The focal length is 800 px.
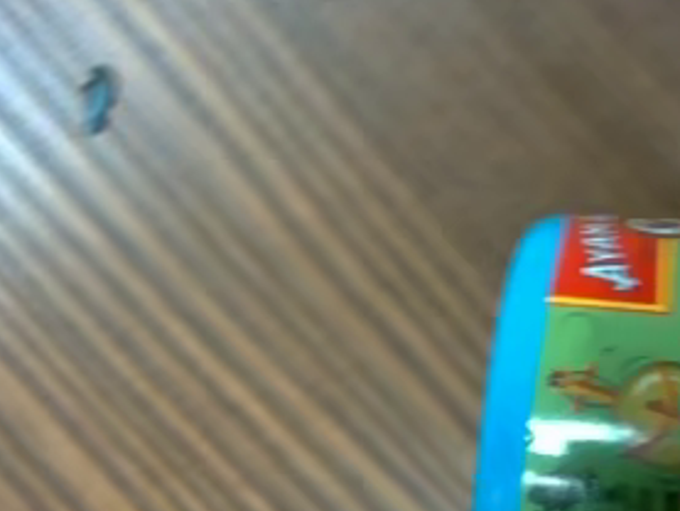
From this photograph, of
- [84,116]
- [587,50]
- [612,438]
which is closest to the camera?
[612,438]

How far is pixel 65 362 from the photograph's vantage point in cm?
17.2

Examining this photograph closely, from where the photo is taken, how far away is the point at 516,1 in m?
0.137

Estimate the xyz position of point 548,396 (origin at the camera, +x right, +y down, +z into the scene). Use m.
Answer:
(0.021, 0.014, 0.078)

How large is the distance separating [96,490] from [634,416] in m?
0.138

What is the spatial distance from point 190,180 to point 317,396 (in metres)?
0.050

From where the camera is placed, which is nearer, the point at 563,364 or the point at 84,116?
the point at 563,364

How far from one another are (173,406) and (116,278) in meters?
0.030

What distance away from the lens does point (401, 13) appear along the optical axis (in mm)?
141

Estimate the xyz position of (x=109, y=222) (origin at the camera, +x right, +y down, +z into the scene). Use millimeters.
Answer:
(-46, -7, 162)

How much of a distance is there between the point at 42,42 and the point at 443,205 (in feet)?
0.272

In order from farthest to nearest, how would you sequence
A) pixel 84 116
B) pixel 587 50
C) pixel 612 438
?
pixel 84 116, pixel 587 50, pixel 612 438

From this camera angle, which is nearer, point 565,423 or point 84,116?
point 565,423

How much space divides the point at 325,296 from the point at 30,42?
0.075m

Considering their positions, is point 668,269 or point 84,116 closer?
point 668,269

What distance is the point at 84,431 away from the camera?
0.575ft

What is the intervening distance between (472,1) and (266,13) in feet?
0.121

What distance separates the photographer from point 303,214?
0.503 feet

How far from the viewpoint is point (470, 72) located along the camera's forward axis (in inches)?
5.55

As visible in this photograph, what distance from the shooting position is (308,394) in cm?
16.2

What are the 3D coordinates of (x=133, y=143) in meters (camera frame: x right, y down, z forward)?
(-0.040, -0.022, 0.157)

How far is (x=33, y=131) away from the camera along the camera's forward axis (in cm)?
16.0

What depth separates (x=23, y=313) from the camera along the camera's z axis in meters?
0.171
